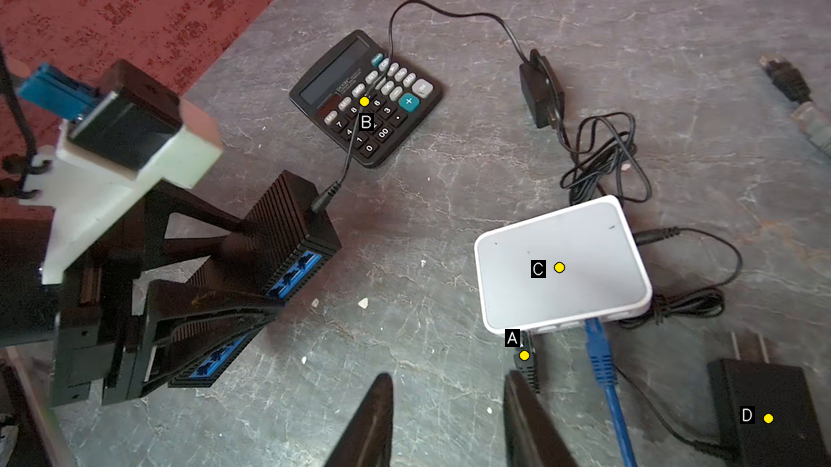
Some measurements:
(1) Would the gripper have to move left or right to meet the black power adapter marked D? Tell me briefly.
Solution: Easy: right.
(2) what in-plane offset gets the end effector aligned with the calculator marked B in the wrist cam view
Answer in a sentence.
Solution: Go 83 mm to the left and 11 mm up.
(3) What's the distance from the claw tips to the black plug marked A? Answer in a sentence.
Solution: I estimate 138 mm.
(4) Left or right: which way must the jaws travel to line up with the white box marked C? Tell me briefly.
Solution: My answer: right.
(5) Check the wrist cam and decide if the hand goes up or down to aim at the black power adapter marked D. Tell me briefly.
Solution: Down, in the image.
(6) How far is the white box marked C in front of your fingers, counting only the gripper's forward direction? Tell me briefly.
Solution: Close to 117 mm.
